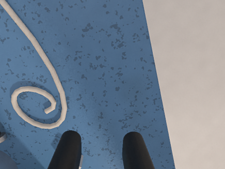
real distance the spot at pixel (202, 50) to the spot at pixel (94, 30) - 112.9 cm
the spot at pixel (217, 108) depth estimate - 123.9 cm
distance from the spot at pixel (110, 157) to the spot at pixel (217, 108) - 127.5 cm
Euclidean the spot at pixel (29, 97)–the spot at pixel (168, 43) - 104.6 cm
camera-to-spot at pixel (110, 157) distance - 23.4 cm
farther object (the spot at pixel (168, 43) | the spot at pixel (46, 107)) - The spot at pixel (168, 43)
